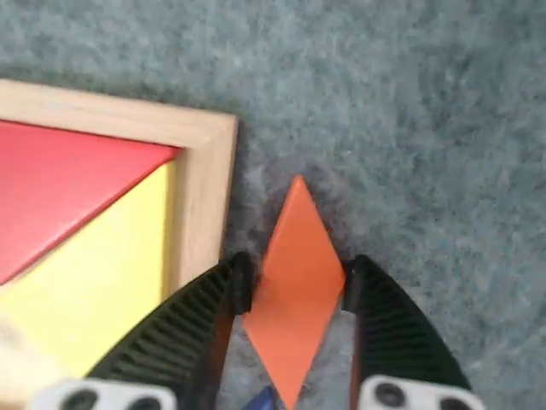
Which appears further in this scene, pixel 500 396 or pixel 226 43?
pixel 500 396

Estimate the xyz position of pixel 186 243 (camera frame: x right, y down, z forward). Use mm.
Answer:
(-24, 13, 115)

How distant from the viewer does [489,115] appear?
113 mm

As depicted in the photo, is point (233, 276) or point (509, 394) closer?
point (233, 276)

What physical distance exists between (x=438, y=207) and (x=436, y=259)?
1.7 cm

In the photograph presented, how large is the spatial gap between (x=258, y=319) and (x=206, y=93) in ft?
0.23

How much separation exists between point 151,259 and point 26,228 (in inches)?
1.41

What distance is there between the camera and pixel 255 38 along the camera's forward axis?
0.357 ft

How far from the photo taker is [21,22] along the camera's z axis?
0.358 feet

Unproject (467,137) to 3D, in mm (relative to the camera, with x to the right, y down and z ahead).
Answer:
(59, -19, 115)

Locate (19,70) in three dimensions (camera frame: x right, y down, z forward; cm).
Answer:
(-7.2, -3.8, 11.2)

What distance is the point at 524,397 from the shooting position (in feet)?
0.45

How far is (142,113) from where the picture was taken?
0.11m

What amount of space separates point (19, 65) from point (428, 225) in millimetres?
131

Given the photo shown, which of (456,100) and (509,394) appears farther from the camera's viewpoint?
(509,394)

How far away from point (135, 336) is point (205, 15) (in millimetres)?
86

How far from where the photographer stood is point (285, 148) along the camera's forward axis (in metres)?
0.12

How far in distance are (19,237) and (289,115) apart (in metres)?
0.09

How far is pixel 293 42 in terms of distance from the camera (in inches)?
4.29

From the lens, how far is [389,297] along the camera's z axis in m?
0.10

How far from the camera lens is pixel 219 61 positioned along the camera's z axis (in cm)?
11.1
